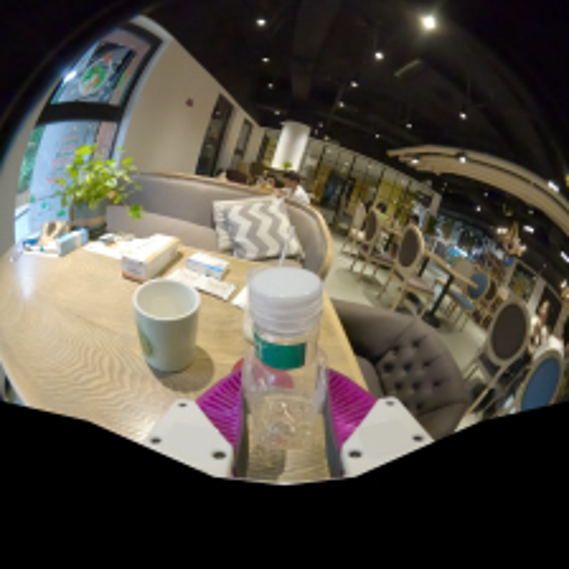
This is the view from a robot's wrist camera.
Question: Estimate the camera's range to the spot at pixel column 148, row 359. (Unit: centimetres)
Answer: 23.6 centimetres

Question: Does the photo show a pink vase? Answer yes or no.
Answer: No

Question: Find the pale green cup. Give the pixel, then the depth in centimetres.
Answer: column 168, row 321, 20.8 centimetres

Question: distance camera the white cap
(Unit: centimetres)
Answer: 8.8 centimetres

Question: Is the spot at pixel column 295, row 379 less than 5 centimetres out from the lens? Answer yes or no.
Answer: No

